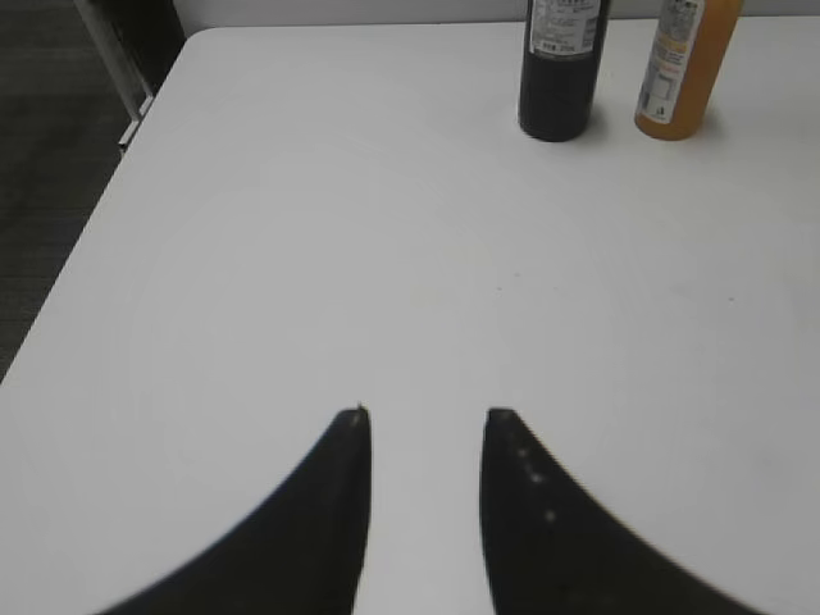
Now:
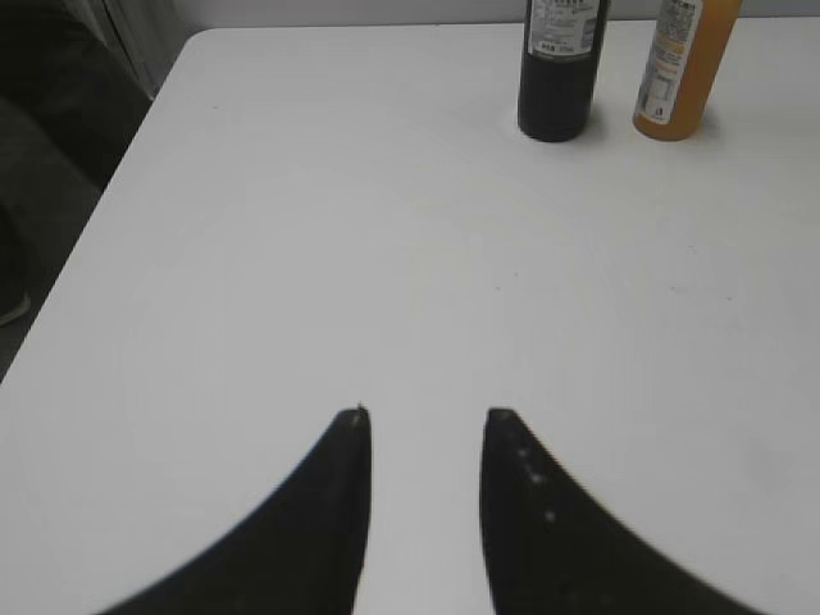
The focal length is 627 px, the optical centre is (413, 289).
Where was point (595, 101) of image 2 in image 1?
[596, 101]
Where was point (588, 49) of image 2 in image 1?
[589, 48]
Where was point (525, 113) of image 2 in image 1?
[527, 112]
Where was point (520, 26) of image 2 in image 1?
[521, 25]
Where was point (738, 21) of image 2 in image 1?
[740, 20]
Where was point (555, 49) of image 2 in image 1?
[556, 48]
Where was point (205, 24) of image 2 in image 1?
[206, 24]
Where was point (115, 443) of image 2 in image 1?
[115, 443]
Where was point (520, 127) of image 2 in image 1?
[522, 126]
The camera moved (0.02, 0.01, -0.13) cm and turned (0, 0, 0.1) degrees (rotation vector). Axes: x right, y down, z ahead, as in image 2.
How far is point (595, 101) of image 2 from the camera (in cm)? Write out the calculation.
Same point in image 1: (596, 101)
Lens distortion: small
Without the rotation = (596, 101) rotated by (0, 0, -0.1) degrees = (596, 101)
Shift in x = 596 - 595 = 1 px, too small to triangulate
Depth: about 57.0 cm
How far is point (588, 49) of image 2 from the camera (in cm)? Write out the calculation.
Same point in image 1: (589, 48)
Lens distortion: small
Without the rotation = (589, 48) rotated by (0, 0, -0.1) degrees = (589, 48)
Shift in x = 589 - 588 = 1 px, too small to triangulate
Depth: about 47.8 cm
